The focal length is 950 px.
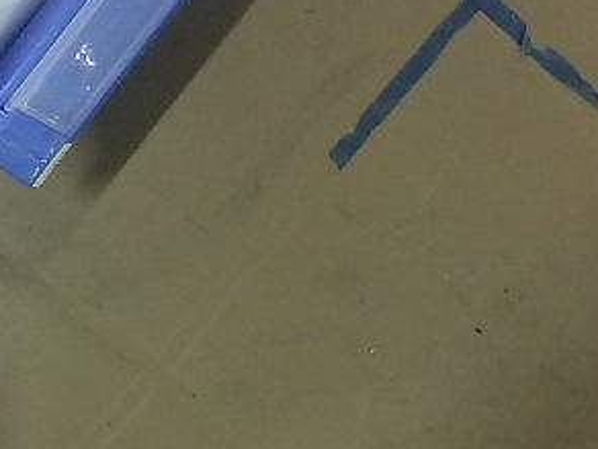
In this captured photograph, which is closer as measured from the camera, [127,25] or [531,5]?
[127,25]

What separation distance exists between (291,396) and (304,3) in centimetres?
19.0

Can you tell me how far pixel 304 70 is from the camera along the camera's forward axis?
460 millimetres

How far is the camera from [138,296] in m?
0.458

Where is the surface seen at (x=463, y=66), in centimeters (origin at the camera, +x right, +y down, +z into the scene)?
(7.8, -7.5, 46.9)

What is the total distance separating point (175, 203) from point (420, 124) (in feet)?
0.408

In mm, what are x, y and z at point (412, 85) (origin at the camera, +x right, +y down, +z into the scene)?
(54, -66, 467)

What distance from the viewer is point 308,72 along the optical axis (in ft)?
1.510

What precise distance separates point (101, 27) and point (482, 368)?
9.74 inches

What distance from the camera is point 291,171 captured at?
1.517ft

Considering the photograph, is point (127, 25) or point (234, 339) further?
point (234, 339)

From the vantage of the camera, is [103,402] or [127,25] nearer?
[127,25]

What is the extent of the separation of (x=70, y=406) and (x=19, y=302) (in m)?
0.058

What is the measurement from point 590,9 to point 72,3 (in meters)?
0.245

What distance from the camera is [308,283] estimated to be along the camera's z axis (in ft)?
1.533

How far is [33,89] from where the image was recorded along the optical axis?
0.384 metres

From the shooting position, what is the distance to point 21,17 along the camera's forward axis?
1.407 ft

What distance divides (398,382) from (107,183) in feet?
0.571

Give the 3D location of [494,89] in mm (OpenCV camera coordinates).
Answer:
(93, -64, 471)

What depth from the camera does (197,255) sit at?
460 mm

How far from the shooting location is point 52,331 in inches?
17.88
